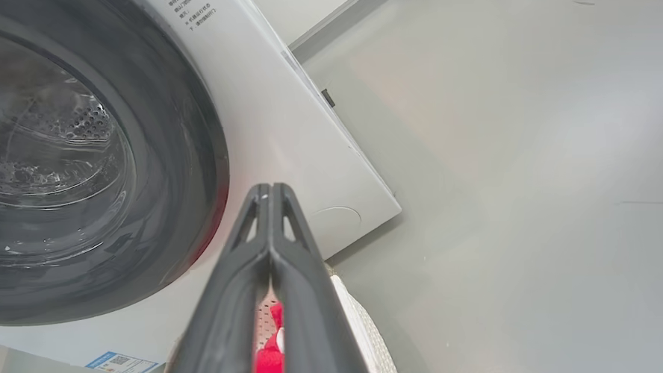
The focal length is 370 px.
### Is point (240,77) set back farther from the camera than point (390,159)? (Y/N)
N

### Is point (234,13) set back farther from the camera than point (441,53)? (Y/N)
N

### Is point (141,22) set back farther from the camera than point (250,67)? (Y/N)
N

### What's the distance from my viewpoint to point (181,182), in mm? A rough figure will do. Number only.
393

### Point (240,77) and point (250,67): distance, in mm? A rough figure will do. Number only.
15

